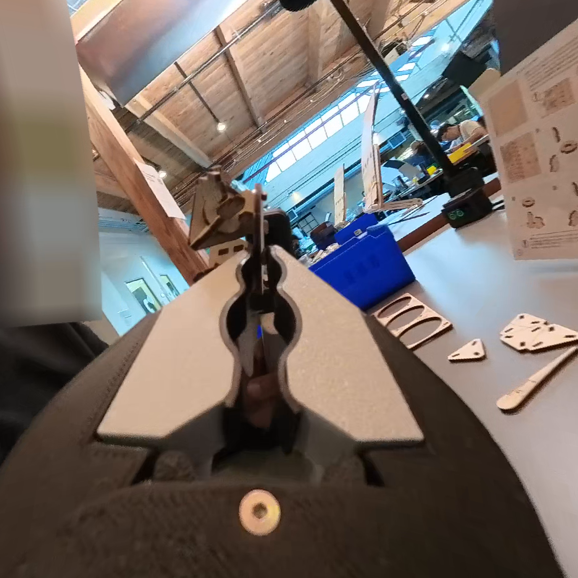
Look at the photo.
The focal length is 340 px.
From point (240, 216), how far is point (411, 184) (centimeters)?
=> I get 516.7 cm.
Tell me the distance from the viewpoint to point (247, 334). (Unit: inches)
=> Depth: 9.0 in.
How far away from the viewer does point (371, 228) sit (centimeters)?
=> It's about 69.5 cm away.
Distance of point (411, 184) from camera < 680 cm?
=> yep
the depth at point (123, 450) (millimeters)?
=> About 61 mm from the camera.
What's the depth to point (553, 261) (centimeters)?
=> Looks like 33.8 cm.
